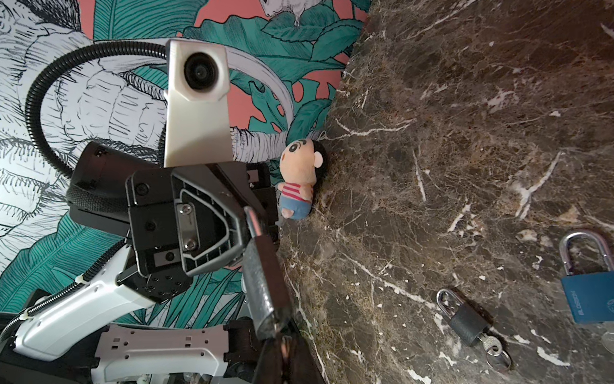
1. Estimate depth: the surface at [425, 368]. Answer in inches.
13.1
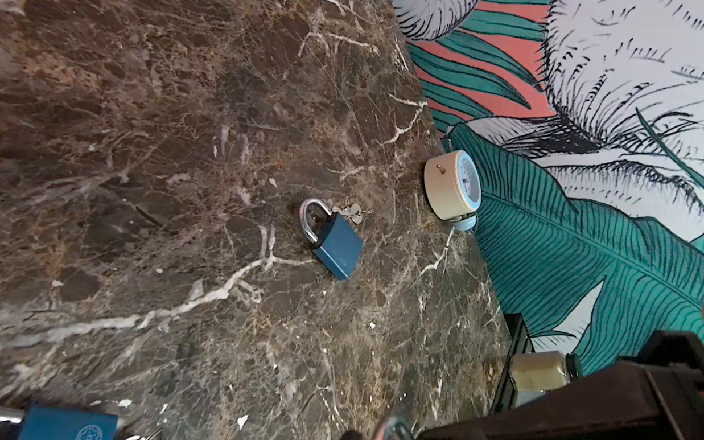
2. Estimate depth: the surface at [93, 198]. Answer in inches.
9.0
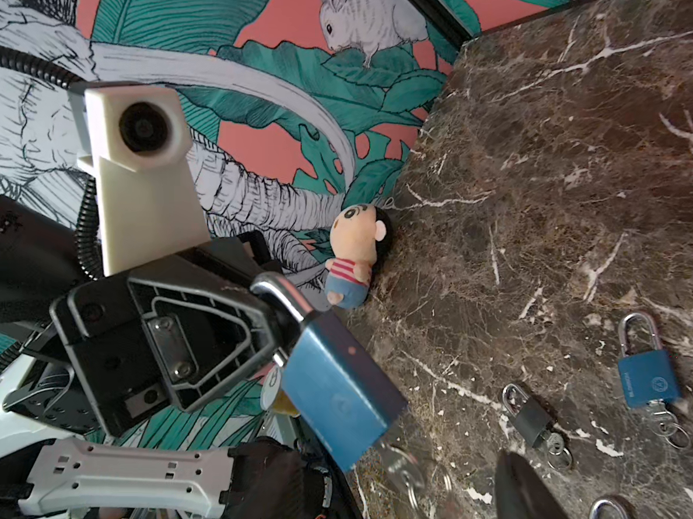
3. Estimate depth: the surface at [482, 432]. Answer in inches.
15.6
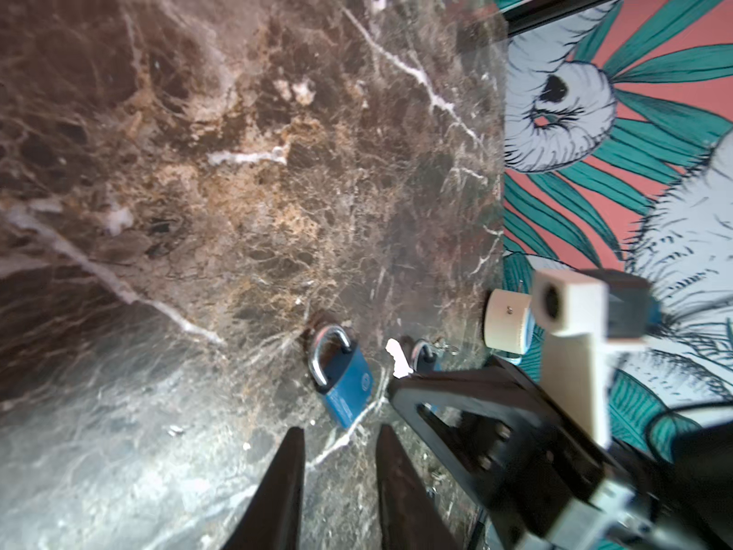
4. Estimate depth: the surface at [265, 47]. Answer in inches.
5.4
